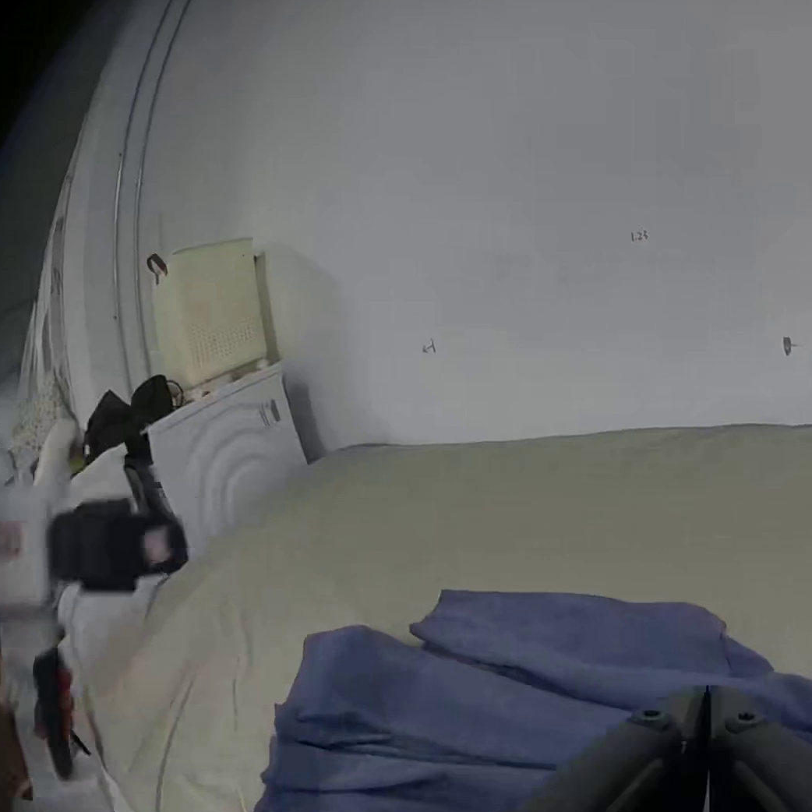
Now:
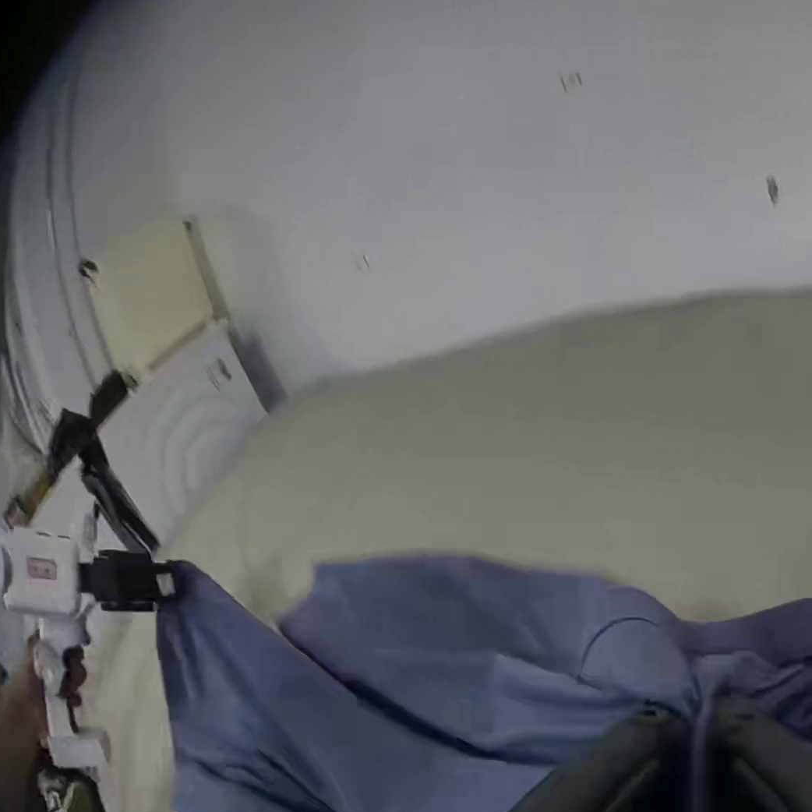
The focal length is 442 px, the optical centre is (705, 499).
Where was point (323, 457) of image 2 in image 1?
[403, 516]
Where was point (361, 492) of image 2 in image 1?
[464, 549]
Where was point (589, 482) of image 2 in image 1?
[675, 560]
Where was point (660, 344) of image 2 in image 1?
[701, 464]
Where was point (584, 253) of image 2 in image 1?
[632, 379]
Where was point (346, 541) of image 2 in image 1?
[463, 585]
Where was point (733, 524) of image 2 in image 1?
[779, 588]
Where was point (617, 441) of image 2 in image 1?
[688, 534]
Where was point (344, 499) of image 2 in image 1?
[446, 553]
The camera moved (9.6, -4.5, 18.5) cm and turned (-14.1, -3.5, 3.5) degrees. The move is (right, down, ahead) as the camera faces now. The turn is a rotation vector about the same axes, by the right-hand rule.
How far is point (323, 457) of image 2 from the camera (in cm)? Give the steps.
Same point in image 1: (403, 516)
Lens distortion: too large to triangulate
Estimated depth ≈ 54.0 cm
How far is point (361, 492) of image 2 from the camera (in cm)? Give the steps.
Same point in image 1: (464, 549)
Lens distortion: too large to triangulate
Estimated depth ≈ 43.1 cm
